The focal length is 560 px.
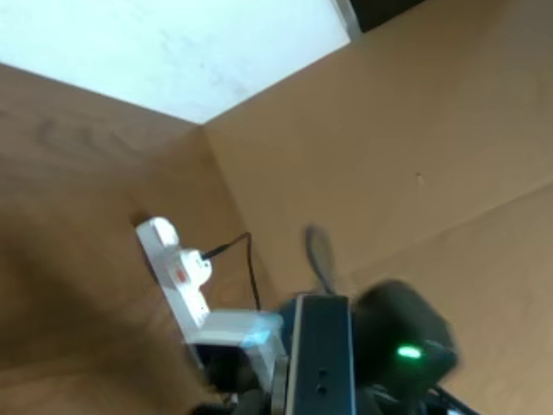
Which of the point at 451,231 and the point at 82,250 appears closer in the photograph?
the point at 82,250

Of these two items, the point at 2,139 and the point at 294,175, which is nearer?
the point at 2,139

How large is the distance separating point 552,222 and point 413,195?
25.4 centimetres

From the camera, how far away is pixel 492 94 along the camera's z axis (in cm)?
99.4

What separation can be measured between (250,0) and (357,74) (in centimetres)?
37.0

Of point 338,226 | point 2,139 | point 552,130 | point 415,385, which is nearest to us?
point 415,385

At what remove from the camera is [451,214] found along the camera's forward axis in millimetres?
1031

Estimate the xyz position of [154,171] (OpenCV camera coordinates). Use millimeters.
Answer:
(-191, -56, 890)

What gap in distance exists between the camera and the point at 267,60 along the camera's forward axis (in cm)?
100.1

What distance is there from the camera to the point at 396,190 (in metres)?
1.06

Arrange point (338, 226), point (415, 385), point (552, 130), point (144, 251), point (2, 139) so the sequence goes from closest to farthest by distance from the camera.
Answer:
point (415, 385) < point (2, 139) < point (144, 251) < point (552, 130) < point (338, 226)

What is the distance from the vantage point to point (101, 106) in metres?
0.83

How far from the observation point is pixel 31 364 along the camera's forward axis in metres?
0.48

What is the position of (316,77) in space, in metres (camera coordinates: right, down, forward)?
(0.081, -0.255, 1.098)

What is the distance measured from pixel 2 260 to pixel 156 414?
0.23 metres

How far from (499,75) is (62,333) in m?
0.84

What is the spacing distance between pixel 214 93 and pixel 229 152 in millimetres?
167

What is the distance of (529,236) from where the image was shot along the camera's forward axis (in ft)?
3.25

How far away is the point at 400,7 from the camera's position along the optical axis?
1.04 meters

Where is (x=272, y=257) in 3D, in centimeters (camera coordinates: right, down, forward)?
(-0.7, 10.3, 115.8)

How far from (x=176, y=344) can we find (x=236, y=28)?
1.485ft

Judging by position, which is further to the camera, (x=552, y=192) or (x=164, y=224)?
(x=552, y=192)

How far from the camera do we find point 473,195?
1017 mm
